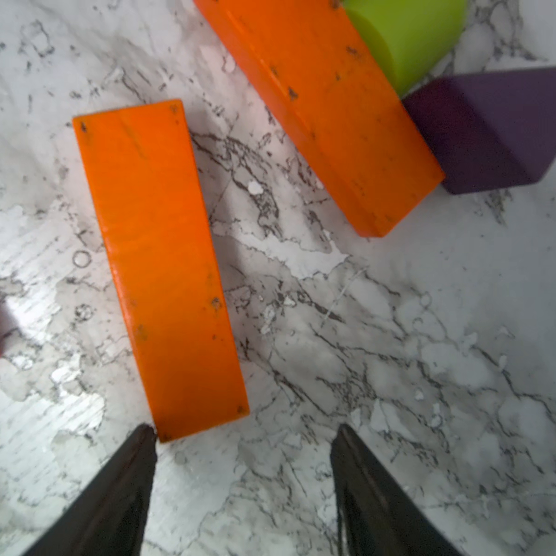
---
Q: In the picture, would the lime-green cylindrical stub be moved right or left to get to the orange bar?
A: Left.
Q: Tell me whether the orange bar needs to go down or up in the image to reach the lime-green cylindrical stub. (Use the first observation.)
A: Up.
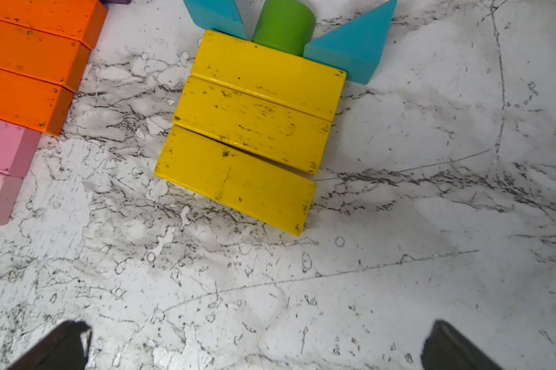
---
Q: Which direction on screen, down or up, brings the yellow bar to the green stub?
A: Up.
